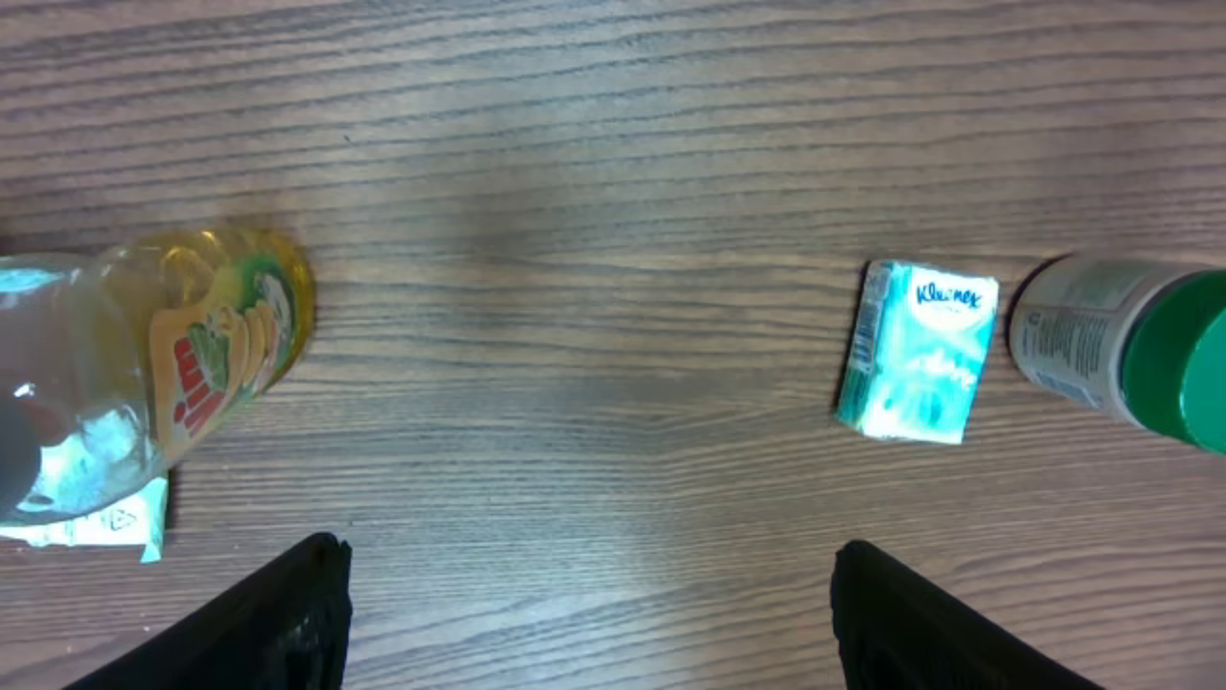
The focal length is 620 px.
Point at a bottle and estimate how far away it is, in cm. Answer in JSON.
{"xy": [156, 332], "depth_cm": 14.6}
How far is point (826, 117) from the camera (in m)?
0.258
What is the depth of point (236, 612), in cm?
6.9
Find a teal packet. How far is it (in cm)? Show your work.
Pixel: (926, 317)
Endpoints: (900, 437), (936, 268)
Size in the image = √((936 - 900)² + (437 - 268)²) = 173 px
Real size ≈ 7.4 cm
Distance = focal length · real size / size in the image = 620 · 7.4 / 173 = 26.5 cm
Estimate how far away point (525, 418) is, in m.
0.273
